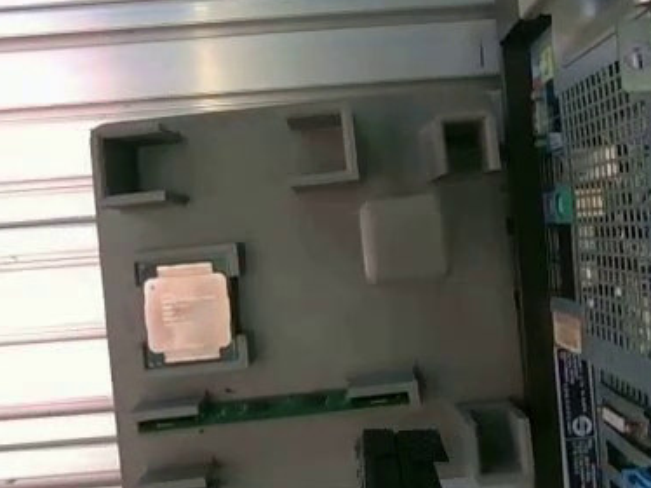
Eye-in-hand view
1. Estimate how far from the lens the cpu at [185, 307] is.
The depth is 35.8 cm.
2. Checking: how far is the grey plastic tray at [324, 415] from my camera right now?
Around 37.2 cm.
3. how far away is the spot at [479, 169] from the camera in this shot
That's 34.9 cm.
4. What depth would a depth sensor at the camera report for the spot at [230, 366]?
The depth is 36.1 cm.
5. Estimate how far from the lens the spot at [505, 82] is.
The camera is 35.6 cm from the spot at [505, 82].
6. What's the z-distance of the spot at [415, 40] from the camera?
Approximately 37.3 cm.
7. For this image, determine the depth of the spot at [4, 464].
The camera is 38.5 cm from the spot at [4, 464].
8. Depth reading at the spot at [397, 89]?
Roughly 37.5 cm.
